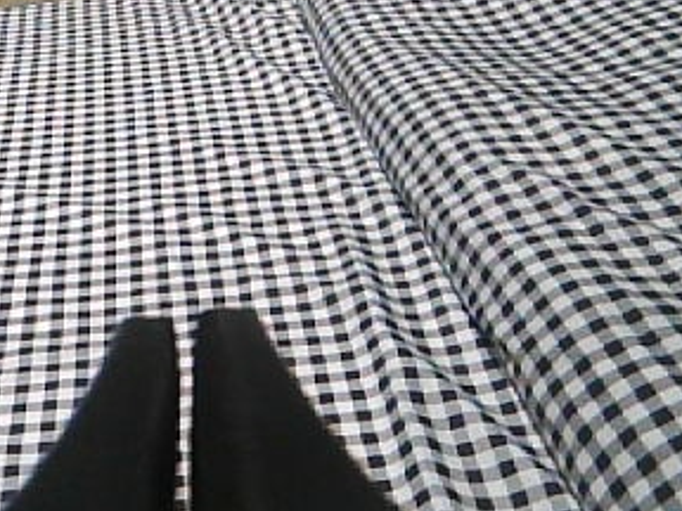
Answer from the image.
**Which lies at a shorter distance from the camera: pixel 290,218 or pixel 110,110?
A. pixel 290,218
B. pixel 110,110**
A

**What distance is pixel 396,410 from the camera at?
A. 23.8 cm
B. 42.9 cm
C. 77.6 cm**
C

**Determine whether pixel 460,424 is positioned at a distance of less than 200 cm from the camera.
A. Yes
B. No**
A

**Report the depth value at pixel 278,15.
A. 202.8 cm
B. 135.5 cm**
B

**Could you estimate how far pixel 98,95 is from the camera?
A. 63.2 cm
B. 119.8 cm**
B

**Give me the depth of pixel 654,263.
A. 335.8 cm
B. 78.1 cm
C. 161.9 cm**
B

